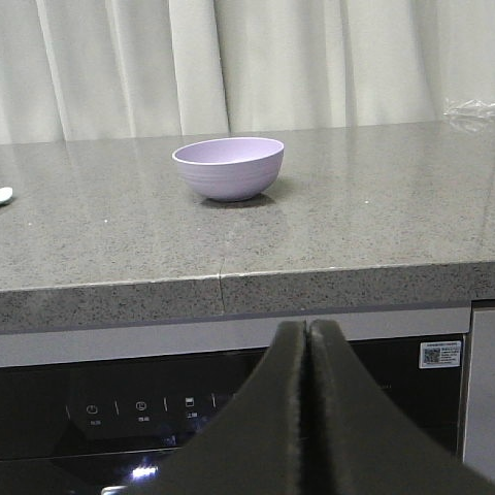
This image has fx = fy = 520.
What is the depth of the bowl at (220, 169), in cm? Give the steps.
Real size: about 11.4 cm
Edges: (178, 169), (279, 169)
Size in the image = 279 - 178 = 101 px
Depth = focal length * real size / size in the image = 520 * 11.4 / 101 = 58.7 cm
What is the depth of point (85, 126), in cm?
102.6
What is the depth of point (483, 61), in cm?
102.0
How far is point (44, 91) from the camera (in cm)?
100.6
